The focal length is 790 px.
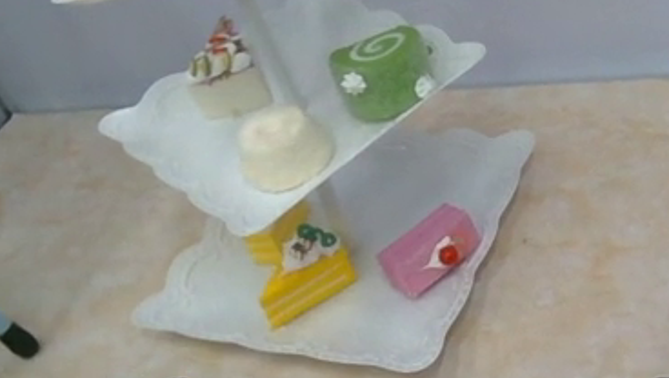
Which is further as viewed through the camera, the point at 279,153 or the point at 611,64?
the point at 611,64

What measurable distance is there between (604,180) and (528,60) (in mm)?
188

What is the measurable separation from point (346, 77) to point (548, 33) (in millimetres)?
305

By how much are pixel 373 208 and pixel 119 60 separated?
1.385ft

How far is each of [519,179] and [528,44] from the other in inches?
6.59

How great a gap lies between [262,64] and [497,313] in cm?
22.0

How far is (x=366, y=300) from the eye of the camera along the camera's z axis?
0.56 m

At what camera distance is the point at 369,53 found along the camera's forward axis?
0.49 m

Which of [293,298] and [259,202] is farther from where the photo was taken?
[293,298]

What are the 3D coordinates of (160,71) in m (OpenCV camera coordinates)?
(-0.184, -0.124, 0.911)

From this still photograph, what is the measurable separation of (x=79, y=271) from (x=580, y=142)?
0.44 metres

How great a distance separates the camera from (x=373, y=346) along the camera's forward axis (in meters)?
0.52

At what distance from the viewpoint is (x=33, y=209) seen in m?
0.81

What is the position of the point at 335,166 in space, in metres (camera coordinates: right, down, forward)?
(0.002, -0.012, 0.463)

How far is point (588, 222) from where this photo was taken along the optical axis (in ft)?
1.81

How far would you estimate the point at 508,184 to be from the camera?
1.910ft

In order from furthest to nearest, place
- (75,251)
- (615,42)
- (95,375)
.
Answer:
(75,251), (615,42), (95,375)

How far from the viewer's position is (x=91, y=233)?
0.75 m

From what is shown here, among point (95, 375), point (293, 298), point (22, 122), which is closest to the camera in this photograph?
point (293, 298)

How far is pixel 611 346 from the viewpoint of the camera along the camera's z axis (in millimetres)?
461

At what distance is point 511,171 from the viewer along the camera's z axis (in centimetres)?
59.4

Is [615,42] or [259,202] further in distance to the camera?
[615,42]

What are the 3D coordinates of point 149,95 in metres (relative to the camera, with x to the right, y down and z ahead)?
(-0.125, -0.063, 0.579)
